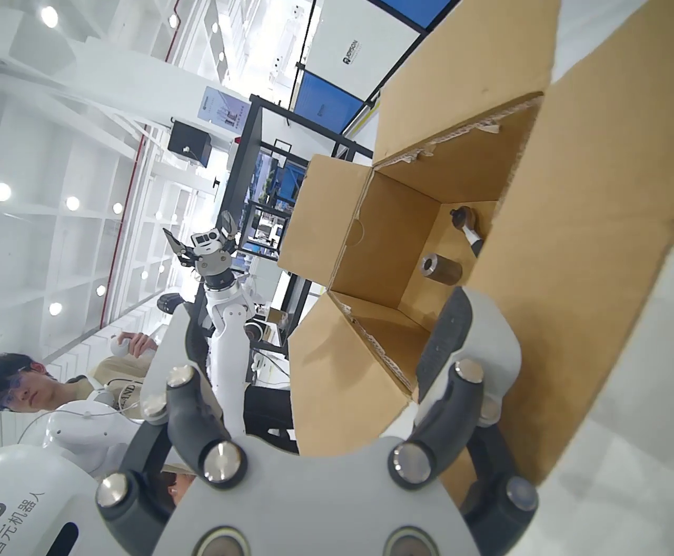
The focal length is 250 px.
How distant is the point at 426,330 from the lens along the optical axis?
41.5cm

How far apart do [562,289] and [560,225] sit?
3.6 centimetres

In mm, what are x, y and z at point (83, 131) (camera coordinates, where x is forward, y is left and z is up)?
(3485, 3708, 2156)

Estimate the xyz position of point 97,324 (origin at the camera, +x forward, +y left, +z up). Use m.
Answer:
(4.659, 4.460, -0.934)

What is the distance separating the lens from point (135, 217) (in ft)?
15.66

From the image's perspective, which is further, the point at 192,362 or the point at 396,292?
the point at 396,292

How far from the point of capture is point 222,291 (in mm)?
542

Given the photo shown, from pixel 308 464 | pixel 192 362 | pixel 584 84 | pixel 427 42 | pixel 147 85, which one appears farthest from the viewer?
pixel 147 85

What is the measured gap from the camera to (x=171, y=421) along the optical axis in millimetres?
68

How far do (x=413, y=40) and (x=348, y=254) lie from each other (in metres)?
3.06

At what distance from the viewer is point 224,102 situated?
3.11 m

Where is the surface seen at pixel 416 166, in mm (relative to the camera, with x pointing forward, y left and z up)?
(347, -117, 150)

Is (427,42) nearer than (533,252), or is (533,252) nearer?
(533,252)

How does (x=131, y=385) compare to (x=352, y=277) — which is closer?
(x=352, y=277)

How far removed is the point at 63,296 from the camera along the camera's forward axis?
390.6cm

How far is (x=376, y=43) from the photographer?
2516mm

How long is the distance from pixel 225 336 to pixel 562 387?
1.805 feet

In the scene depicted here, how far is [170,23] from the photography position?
12.264 ft

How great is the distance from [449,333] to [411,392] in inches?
5.30

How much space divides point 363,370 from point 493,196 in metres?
0.30

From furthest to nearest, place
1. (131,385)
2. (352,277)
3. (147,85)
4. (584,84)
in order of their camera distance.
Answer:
(147,85) → (131,385) → (352,277) → (584,84)

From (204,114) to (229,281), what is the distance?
140.66 inches

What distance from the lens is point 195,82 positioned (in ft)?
9.80
